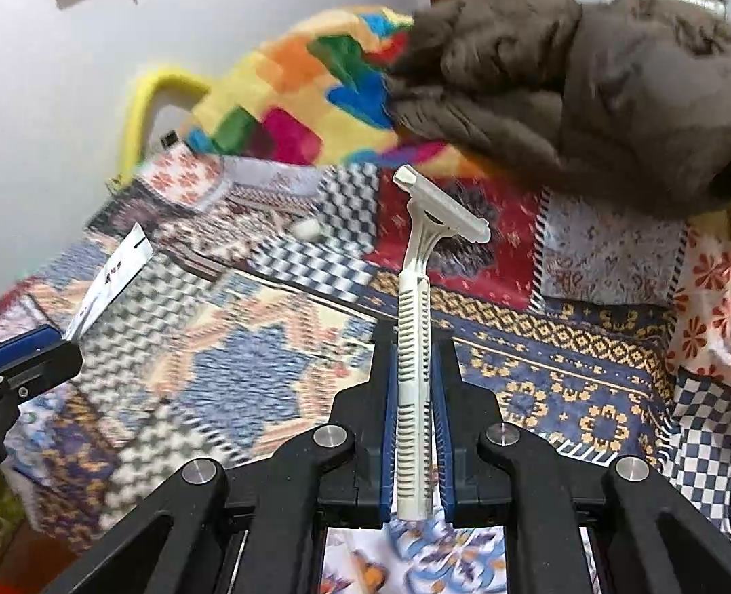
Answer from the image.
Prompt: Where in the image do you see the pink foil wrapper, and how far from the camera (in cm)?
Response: Not visible

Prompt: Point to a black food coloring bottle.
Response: Can't see any black food coloring bottle

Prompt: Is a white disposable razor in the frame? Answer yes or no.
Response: Yes

